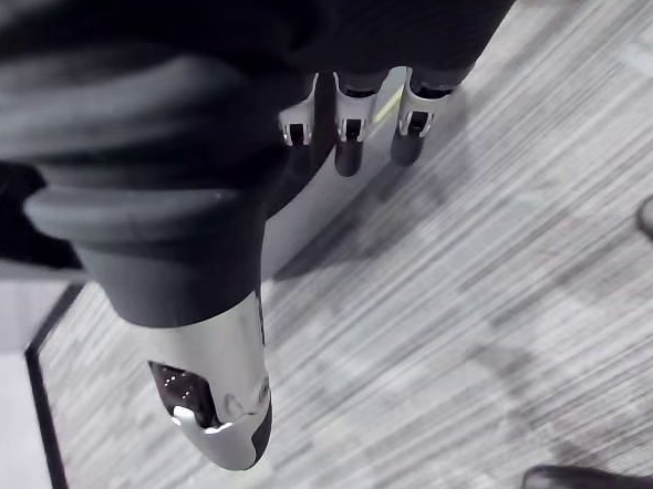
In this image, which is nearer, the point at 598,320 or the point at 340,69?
the point at 340,69

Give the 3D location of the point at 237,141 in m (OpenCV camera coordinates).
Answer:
(-0.014, -0.017, 0.054)

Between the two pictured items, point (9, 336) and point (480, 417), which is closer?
point (480, 417)

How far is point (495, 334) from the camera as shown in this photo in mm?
532

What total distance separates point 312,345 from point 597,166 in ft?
1.848

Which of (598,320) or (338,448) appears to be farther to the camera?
(338,448)

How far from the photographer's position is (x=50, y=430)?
1300mm

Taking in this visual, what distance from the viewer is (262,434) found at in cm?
8.8

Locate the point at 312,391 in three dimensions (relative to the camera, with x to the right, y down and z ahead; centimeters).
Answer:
(-2.8, 29.9, 67.6)

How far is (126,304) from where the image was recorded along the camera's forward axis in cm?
6.0

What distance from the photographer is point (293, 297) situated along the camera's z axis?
731mm

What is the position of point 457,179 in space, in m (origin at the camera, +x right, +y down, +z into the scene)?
(0.226, -0.112, 0.586)

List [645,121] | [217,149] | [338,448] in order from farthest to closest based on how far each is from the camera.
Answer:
[338,448], [645,121], [217,149]

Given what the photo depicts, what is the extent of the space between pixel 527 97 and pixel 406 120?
0.520 m

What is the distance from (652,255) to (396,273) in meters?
0.349

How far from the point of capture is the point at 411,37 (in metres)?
0.067

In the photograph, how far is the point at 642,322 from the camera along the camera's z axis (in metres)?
0.453

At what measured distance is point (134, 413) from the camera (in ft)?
3.295

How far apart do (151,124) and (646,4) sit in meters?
0.728

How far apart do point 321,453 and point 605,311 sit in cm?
53.7

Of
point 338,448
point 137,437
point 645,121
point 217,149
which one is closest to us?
point 217,149

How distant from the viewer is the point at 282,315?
0.740m

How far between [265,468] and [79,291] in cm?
99.6
